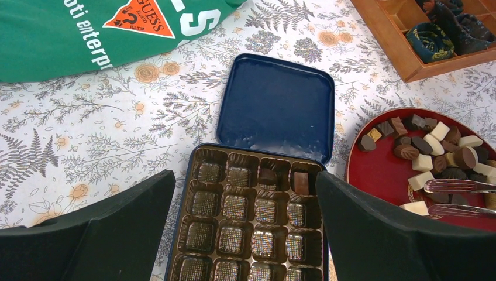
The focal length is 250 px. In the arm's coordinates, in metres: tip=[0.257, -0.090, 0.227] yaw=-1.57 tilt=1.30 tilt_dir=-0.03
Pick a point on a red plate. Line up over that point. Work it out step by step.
Red plate: pixel (379, 172)
Where the gripper would land: (228, 218)
Gap right in the image ~ 0.243 m
Gap up in the image ~ 0.079 m
Image right, in the arm's axes = (cos(yaw), sin(yaw)) = (cos(-1.57), sin(-1.57)) = (0.001, -1.000)
Image up, in the arm's axes = (-sin(yaw), cos(yaw)) = (1.000, 0.001)
Move = gap right * image right + gap up * image up = 0.243 * (0.001, -1.000) + 0.079 * (1.000, 0.001) = (0.079, -0.243) m
New position = tip + move = (0.257, -0.090) + (0.079, -0.243) = (0.336, -0.333) m
Distance to move = sqrt(0.079**2 + (-0.243)**2) = 0.256 m
Lined up already (within 0.02 m)? 0.256 >= 0.02, so no
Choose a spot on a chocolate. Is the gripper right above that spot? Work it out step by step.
Chocolate: pixel (420, 144)
Where the gripper would land: (228, 218)
Gap right in the image ~ 0.315 m
Gap up in the image ~ 0.124 m
Image right, in the arm's axes = (cos(yaw), sin(yaw)) = (cos(-1.57), sin(-1.57)) = (0.001, -1.000)
Image up, in the arm's axes = (-sin(yaw), cos(yaw)) = (1.000, 0.001)
Move = gap right * image right + gap up * image up = 0.315 * (0.001, -1.000) + 0.124 * (1.000, 0.001) = (0.124, -0.315) m
New position = tip + move = (0.257, -0.090) + (0.124, -0.315) = (0.381, -0.405) m
Distance to move = sqrt(0.124**2 + (-0.315)**2) = 0.339 m
Lined up (within 0.02 m)? 0.339 >= 0.02, so no
